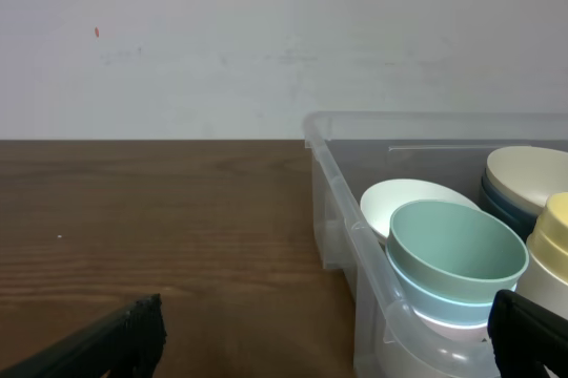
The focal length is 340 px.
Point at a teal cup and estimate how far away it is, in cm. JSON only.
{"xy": [457, 250], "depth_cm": 22.9}
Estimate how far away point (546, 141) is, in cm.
41.2
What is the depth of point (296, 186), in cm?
48.4
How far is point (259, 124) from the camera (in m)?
0.60
